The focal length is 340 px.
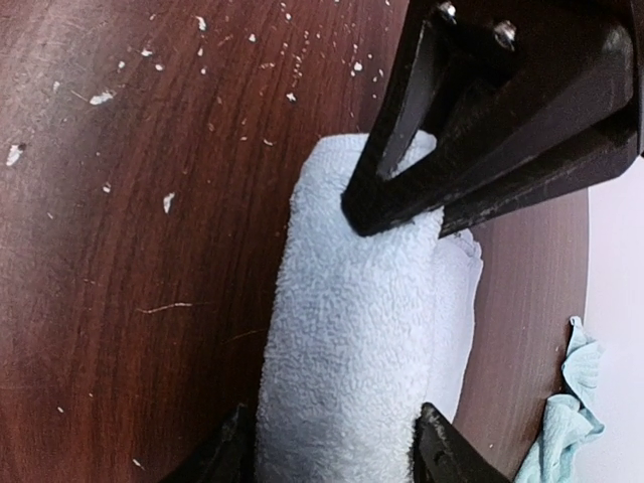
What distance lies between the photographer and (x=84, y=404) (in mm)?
78

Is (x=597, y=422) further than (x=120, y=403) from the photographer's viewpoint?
Yes

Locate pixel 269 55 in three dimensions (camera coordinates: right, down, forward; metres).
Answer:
(-0.023, -0.072, 0.120)

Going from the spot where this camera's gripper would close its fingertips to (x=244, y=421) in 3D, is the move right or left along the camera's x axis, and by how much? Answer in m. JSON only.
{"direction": "left", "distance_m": 0.025}

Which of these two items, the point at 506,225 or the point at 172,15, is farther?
the point at 506,225

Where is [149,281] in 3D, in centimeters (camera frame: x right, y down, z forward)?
(-5.4, 1.3, 9.5)

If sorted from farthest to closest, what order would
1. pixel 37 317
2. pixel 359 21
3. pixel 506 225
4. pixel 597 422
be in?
pixel 597 422
pixel 506 225
pixel 359 21
pixel 37 317

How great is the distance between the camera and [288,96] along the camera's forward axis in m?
0.125

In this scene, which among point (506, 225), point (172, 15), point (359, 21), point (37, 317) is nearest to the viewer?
point (37, 317)

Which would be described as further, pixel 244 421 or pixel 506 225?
pixel 506 225

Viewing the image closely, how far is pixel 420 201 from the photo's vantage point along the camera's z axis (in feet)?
0.255

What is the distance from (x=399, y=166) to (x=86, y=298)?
3.87 inches

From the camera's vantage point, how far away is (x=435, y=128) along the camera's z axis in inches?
3.93

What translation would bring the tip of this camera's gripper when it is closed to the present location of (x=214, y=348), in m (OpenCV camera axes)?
(-0.039, -0.018, 0.014)

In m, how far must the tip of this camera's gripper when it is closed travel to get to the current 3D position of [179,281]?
0.064

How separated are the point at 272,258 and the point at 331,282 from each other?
1.61 inches

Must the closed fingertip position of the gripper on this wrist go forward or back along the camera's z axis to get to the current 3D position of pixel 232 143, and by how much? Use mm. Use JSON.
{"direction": "forward", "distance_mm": 20}

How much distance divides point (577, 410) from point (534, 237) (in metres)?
0.272

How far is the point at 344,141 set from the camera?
0.102 m

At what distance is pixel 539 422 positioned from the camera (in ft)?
1.025

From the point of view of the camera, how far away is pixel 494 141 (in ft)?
0.200

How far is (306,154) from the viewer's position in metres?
0.130

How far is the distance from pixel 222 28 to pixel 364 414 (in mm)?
135

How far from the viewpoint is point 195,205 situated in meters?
0.104

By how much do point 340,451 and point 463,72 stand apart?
0.360 feet

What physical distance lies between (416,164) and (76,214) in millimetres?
95

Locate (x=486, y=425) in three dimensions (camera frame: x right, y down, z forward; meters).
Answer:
(0.126, 0.146, 0.221)
